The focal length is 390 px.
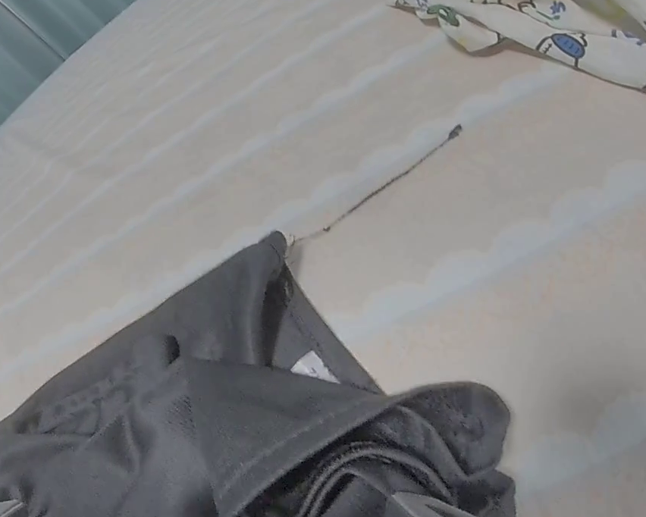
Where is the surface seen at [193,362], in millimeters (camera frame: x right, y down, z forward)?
(-53, 43, 154)

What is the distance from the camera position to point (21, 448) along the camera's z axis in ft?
0.499

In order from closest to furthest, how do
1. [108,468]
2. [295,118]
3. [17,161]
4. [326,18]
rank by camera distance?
[108,468], [295,118], [326,18], [17,161]

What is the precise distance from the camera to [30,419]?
174 millimetres

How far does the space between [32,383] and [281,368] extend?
20.2cm

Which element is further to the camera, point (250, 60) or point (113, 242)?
point (250, 60)

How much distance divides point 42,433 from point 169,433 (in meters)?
0.102

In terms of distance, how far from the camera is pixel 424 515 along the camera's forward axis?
0.265 ft

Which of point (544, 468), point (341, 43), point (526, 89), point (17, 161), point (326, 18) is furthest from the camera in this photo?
point (17, 161)

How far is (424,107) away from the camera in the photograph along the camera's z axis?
0.221m

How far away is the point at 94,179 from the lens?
35.0 cm

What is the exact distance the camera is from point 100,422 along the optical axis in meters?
0.160

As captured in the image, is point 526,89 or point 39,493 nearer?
point 39,493

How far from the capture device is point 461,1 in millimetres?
233

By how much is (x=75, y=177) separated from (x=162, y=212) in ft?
0.667

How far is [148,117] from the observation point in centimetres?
37.3

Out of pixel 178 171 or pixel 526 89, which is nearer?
pixel 526 89

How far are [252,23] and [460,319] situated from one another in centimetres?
38.3

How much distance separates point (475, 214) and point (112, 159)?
336 millimetres

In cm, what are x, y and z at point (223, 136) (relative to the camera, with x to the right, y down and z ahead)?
(-7.1, -9.4, 28.8)

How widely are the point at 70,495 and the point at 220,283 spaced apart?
124 mm

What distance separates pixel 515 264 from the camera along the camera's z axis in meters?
0.156

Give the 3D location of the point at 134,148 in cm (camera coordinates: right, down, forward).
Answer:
(-17.5, -11.2, 34.6)
